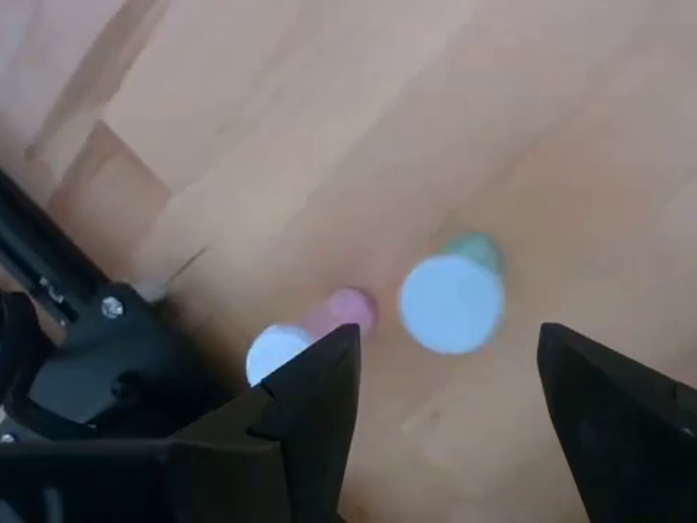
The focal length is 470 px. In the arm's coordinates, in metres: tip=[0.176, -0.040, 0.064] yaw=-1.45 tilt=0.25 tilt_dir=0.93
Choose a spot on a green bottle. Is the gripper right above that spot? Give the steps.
Green bottle: at (453, 297)
Spot straight below the gripper: (453, 325)
Error right in the image ≈ 0.000 m
Error up in the image ≈ 0.008 m
Image right, in the arm's axes = (cos(yaw), sin(yaw)) = (cos(-1.45), sin(-1.45)) = (0.121, -0.993)
Image up, in the arm's axes = (-sin(yaw), cos(yaw)) = (0.993, 0.121)
Move = error right × image right + error up × image up = 0.000 × (0.121, -0.993) + 0.008 × (0.993, 0.121) = (0.008, 0.001) m
New position = tip + move = (0.176, -0.040) + (0.008, 0.001) = (0.184, -0.039) m
Distance to move = √(0.008² + 0.001²) = 0.008 m
Lined up (within 0.02 m)? 0.008 < 0.02, so yes
